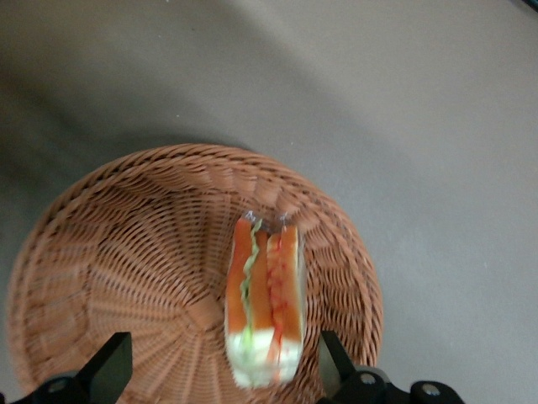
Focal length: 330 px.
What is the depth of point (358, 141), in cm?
28.7
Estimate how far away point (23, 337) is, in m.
0.248
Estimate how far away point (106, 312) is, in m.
0.281
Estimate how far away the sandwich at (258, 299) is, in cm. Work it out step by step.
Physical size ≈ 5.4 cm
Opposite edges: (225, 299), (304, 299)
Apparent size = 304 − 225 = 79 px
Distance = focal length × physical size ÷ apparent size = 330 × 5.4 ÷ 79 = 22.6 cm
